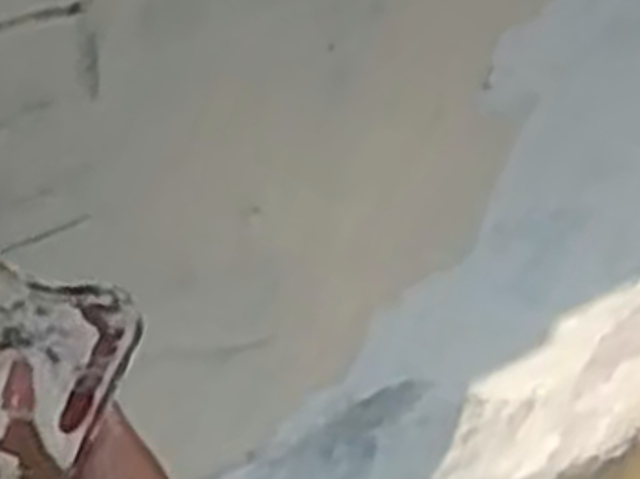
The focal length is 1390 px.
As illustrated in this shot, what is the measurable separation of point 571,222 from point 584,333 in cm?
17.5

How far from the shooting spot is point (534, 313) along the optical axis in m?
0.88

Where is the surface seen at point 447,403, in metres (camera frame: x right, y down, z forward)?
(0.081, 0.106, 0.916)

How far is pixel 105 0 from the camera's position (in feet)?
1.44

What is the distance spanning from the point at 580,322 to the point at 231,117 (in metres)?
0.47

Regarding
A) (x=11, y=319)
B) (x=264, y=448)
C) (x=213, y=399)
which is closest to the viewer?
(x=11, y=319)

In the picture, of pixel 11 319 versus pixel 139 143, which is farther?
pixel 139 143

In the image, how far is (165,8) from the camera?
460 mm

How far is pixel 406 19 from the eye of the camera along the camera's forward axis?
0.55 m

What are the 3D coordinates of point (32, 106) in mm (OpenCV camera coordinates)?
(-96, -45, 461)

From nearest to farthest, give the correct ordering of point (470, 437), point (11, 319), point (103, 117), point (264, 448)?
point (11, 319)
point (103, 117)
point (264, 448)
point (470, 437)

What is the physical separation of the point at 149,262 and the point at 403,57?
0.436 ft

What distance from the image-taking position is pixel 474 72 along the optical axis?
615 mm

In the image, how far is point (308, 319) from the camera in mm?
714

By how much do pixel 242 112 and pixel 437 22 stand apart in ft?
0.29

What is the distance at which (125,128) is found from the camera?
49.6cm

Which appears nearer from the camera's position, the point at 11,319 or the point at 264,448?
the point at 11,319

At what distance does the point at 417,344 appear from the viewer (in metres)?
0.81

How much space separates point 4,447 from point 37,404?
0.070 feet

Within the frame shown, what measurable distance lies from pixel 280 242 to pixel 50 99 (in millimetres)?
185

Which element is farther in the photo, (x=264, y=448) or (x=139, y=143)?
(x=264, y=448)

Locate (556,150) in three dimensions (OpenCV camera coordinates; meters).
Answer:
(0.120, -0.045, 0.729)

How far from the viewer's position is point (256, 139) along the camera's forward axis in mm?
553
